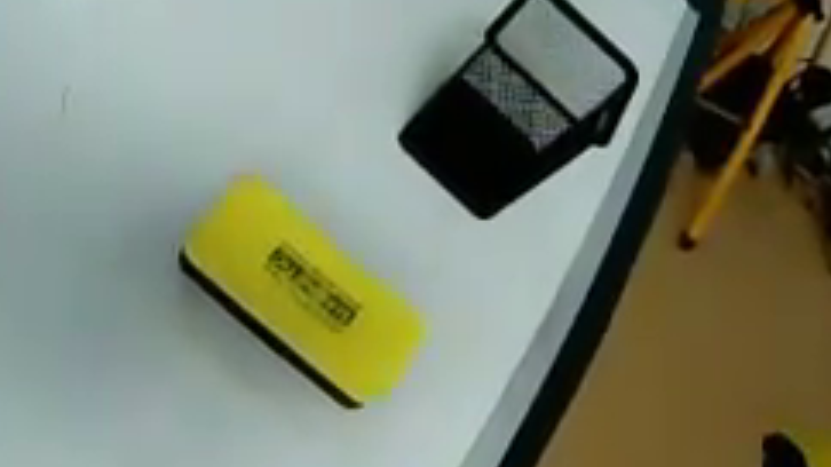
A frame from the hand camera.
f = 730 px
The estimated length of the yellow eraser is 0.11 m.
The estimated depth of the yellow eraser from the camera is 0.31 m.
